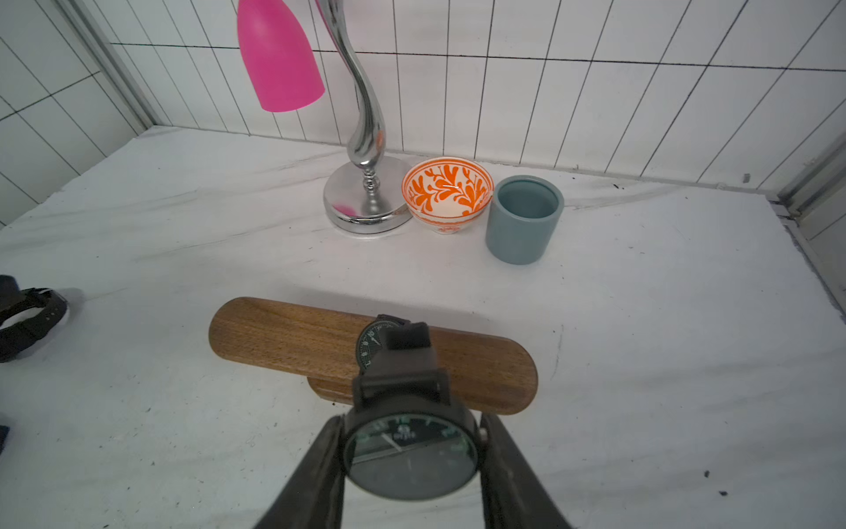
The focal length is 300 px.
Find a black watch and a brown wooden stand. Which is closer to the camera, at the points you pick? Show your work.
Black watch: at (412, 443), depth: about 7.9 cm
Brown wooden stand: at (295, 338), depth: about 23.3 cm
Compare the depths: 7.9 < 23.3
Closer to the camera: black watch
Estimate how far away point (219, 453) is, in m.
0.260
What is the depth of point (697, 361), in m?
0.287
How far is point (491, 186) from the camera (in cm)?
36.1
